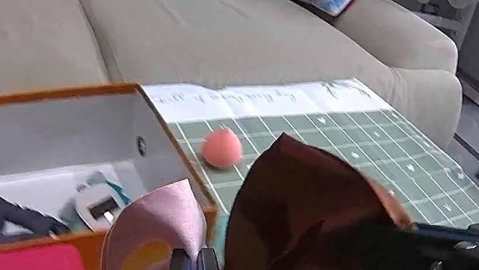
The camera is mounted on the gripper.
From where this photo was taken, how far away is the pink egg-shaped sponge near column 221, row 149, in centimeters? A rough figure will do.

56

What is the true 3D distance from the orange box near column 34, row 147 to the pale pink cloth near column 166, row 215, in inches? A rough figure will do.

15

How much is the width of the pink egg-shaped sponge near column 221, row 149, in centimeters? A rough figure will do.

5

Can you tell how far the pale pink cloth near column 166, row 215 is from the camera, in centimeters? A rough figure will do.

15

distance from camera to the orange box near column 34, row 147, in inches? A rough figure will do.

19

